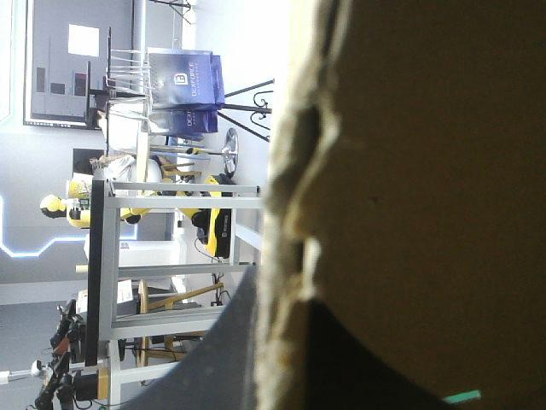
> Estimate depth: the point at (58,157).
4.7 m
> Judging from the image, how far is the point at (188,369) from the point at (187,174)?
4.6 m
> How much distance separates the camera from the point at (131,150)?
3.5 m
